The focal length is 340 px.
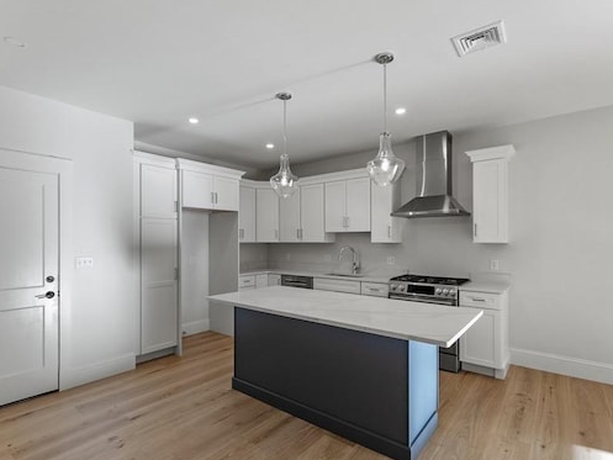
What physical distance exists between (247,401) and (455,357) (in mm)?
2313

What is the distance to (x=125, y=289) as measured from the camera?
12.2ft

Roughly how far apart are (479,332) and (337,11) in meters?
3.34

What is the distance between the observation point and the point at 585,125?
3756mm

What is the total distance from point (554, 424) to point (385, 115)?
309cm

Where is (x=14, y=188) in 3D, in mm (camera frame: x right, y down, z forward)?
(-2611, -374, 2924)

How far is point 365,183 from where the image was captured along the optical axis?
493cm

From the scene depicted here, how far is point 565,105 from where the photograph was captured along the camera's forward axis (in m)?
3.60

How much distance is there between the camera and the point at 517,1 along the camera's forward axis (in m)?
2.01

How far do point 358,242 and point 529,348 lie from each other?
2495 mm

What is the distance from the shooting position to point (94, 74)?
2682mm

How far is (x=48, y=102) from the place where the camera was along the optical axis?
3132 mm

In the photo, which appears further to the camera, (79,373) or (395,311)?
(79,373)

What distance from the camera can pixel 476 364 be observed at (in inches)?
147

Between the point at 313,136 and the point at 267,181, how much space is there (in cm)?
186

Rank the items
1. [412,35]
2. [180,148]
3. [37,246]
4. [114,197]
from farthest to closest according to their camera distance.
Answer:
1. [180,148]
2. [114,197]
3. [37,246]
4. [412,35]

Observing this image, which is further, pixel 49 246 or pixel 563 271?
pixel 563 271

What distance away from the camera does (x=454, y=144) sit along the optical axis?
4484 millimetres

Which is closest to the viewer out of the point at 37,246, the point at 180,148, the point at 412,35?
the point at 412,35

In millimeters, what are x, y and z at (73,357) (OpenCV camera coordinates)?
(-2324, 1265, 3253)

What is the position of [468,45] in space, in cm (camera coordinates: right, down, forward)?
(110, -127, 243)

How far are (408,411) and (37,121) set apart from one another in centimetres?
393

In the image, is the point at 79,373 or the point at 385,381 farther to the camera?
the point at 79,373
